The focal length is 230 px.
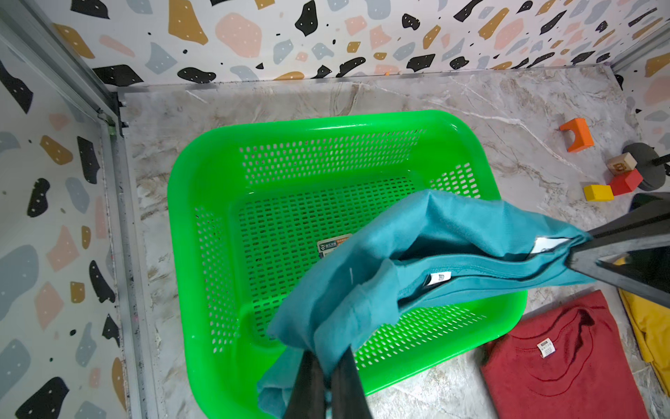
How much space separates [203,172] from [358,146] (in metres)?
0.180

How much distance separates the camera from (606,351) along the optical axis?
394mm

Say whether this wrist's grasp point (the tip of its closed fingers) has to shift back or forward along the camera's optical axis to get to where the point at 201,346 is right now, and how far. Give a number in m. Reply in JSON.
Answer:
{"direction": "forward", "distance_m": 0.094}

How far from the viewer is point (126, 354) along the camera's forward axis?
0.878 feet

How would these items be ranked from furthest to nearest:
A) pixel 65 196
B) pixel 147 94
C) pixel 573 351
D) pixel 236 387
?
pixel 573 351
pixel 147 94
pixel 65 196
pixel 236 387

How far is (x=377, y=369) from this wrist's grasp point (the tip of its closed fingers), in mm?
160

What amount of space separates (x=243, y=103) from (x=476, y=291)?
0.361 meters

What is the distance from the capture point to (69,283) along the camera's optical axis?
0.239m

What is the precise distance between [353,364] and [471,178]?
0.315 metres

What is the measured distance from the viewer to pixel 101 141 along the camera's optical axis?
30.8 cm

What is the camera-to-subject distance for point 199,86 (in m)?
0.347

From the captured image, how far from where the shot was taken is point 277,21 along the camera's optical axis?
0.305 m

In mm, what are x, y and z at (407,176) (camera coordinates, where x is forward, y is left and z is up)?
(386, -124, 59)

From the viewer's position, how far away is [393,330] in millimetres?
271

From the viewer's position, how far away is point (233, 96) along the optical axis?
348 mm

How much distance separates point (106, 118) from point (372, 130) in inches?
13.62

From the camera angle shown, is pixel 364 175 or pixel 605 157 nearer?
pixel 364 175

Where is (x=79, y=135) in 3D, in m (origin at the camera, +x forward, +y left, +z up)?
(0.287, 0.308, 0.092)

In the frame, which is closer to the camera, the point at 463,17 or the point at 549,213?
the point at 463,17

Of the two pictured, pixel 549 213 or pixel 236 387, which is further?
pixel 549 213

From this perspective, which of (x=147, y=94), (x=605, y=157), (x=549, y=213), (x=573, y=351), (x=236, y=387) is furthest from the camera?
(x=605, y=157)

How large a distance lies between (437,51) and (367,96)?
0.547 ft

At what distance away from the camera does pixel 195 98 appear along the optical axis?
333mm

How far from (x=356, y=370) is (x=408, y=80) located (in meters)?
0.482

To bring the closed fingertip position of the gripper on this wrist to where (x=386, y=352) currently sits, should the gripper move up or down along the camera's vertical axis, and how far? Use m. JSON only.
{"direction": "down", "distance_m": 0.081}

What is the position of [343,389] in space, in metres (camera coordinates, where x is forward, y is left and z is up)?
(0.066, -0.003, -0.046)

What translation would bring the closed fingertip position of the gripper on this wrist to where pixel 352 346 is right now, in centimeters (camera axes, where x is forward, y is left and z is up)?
(-1.2, -0.7, 0.7)
